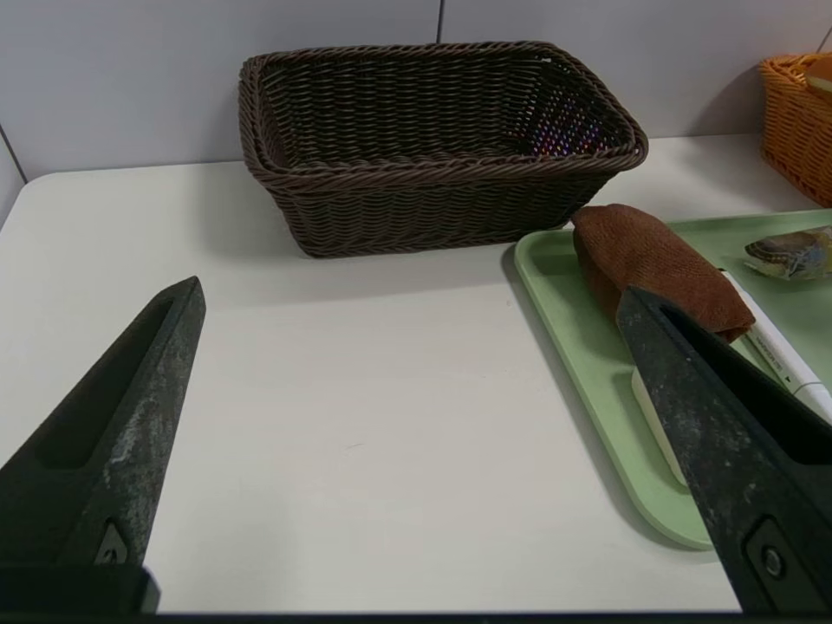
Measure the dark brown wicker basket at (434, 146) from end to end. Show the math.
Physical size ≈ 29.4 cm
Endpoints: (244, 158), (641, 131)
Size in the image = sqrt((641 - 244)^2 + (158 - 131)^2) = 398 px
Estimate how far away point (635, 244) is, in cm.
38.2
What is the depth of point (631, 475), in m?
0.318
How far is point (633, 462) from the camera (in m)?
0.333
